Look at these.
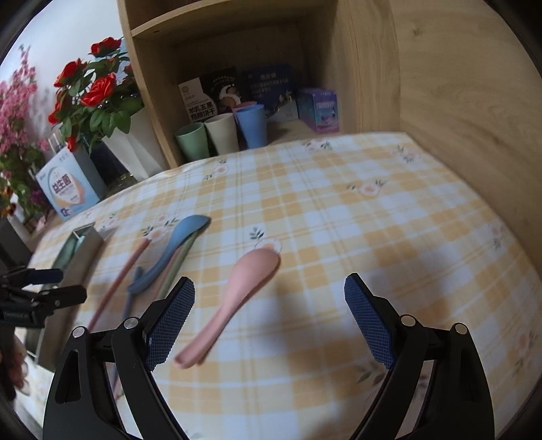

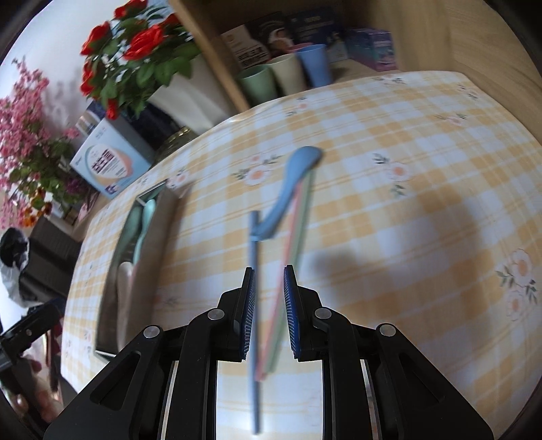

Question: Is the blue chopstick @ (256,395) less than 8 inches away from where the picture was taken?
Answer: Yes

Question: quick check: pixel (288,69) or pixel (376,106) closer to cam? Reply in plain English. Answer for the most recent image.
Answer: It looks like pixel (376,106) is nearer.

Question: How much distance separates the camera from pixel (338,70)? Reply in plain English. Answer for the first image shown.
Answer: Depth: 15 inches.

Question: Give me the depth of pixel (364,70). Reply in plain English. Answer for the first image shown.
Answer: Approximately 12 inches.

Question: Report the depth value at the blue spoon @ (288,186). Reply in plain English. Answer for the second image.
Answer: 9 inches from the camera.

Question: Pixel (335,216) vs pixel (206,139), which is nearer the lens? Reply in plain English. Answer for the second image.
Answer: Pixel (335,216), it seems.

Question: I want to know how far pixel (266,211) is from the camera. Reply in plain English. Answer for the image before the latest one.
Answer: That's 11 inches.

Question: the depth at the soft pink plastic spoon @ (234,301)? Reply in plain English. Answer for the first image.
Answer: Its depth is about 7 inches.

